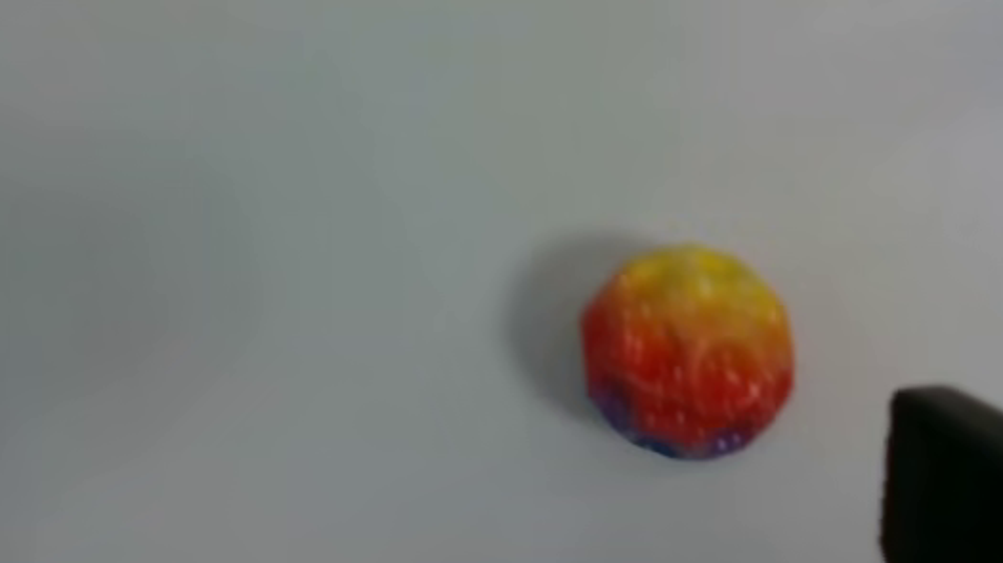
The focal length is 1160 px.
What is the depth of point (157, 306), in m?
0.451
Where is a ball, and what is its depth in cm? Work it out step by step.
Position in the image: (690, 352)
Endpoints: (608, 279), (767, 425)
Size in the image = sqrt((767 - 608)^2 + (425 - 279)^2) = 216 px
Physical size: about 6.6 cm
Depth = focal length * physical size / size in the image = 1160 * 6.6 / 216 = 35.4 cm
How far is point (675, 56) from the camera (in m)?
0.414
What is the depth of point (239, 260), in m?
0.445
